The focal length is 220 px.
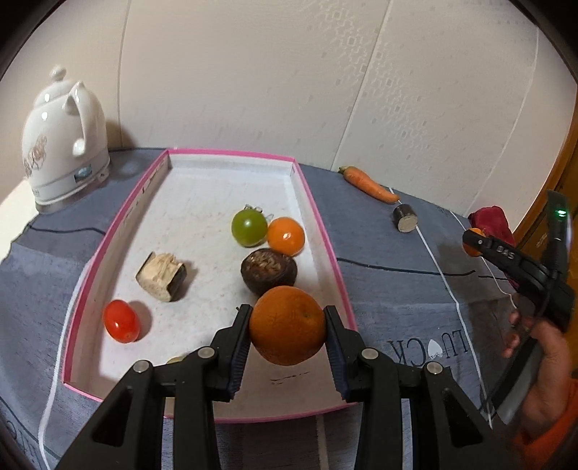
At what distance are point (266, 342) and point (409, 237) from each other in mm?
275

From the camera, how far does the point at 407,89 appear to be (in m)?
0.25

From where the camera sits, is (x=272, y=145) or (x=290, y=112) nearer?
(x=290, y=112)

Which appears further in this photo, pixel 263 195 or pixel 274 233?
pixel 263 195

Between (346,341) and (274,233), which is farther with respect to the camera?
(274,233)

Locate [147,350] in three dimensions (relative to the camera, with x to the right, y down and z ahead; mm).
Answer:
(-95, 67, 119)

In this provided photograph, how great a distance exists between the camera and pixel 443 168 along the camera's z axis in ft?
1.15

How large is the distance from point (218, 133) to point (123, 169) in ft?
0.54

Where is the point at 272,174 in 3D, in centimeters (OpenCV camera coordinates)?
(-2.1, -11.1, 30.6)

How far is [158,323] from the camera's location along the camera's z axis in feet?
0.44

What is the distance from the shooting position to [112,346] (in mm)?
110

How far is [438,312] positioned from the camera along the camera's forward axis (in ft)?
0.66

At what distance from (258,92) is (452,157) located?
38.9cm

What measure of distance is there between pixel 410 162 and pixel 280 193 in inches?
10.65

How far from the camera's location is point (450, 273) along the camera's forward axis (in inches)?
10.08

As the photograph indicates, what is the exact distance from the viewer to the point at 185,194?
0.24m

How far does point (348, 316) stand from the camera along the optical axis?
0.14 m

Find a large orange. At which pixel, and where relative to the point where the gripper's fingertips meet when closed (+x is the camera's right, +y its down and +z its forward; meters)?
(287, 324), offset (0.000, -0.003, -0.037)
